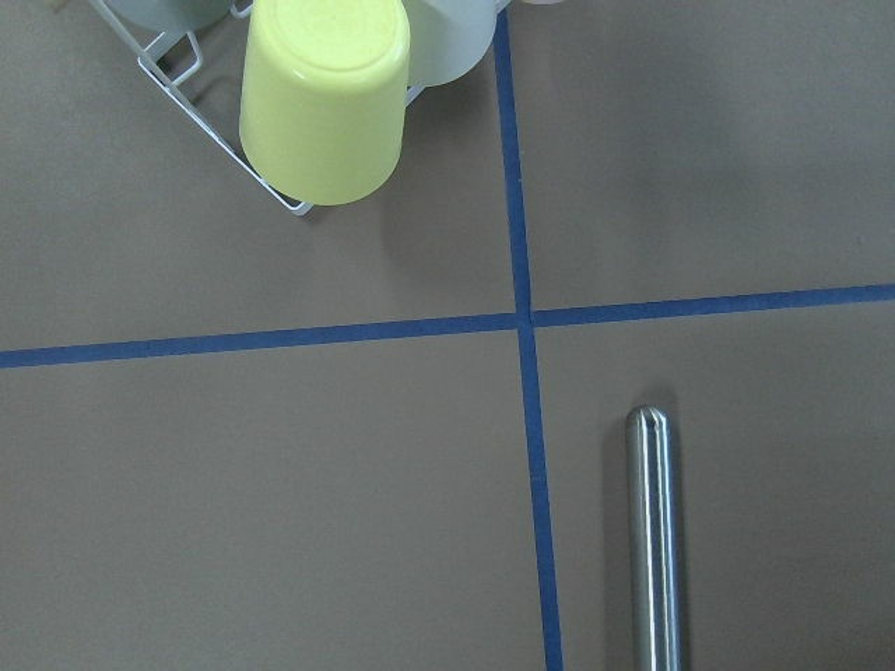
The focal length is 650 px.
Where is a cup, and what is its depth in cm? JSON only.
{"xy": [327, 62], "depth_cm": 23.0}
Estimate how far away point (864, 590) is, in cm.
37.7
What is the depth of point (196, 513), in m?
0.38
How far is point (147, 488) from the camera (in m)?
0.38
